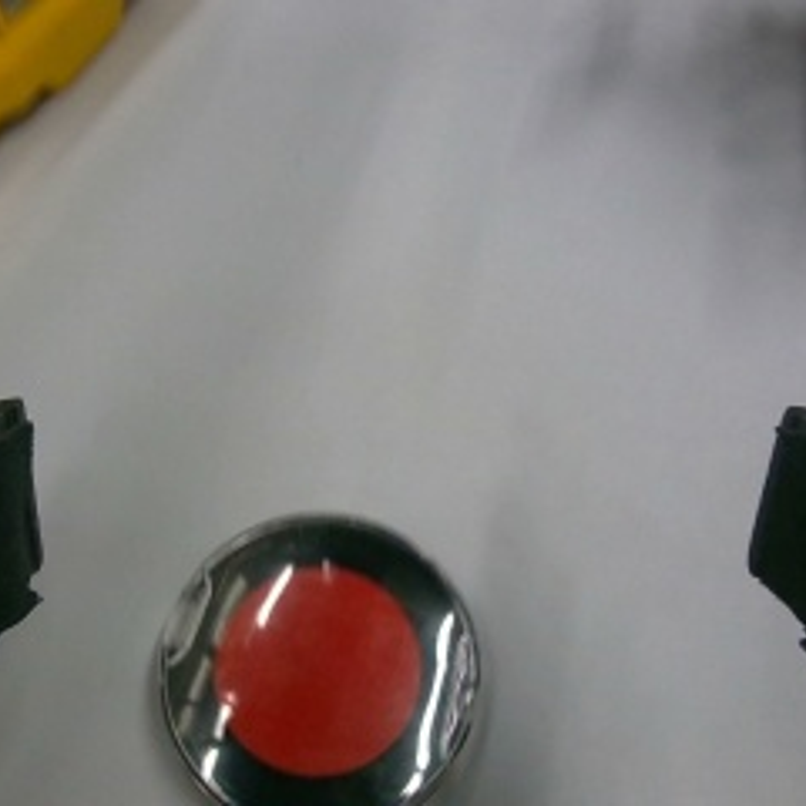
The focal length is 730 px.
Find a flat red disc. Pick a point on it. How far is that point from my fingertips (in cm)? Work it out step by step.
Where the fingertips would meet: pixel (388, 452), depth ≈ 11.4 cm
Flat red disc: pixel (320, 666), depth ≈ 14.0 cm
Ahead = object depth - fingertip depth = 14.0 - 11.4 = 2.6 cm
Right of the fingertips ≈ -1.1 cm
Down from the fingertips ≈ 4.3 cm
Straight-line distance = sqrt(ahead^2 + right^2 + down^2) = sqrt(2.6^2 + (-1.1)^2 + 4.3^2) = 5.1 cm
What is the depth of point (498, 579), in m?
0.159
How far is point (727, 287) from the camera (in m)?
0.209
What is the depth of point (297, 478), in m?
0.174
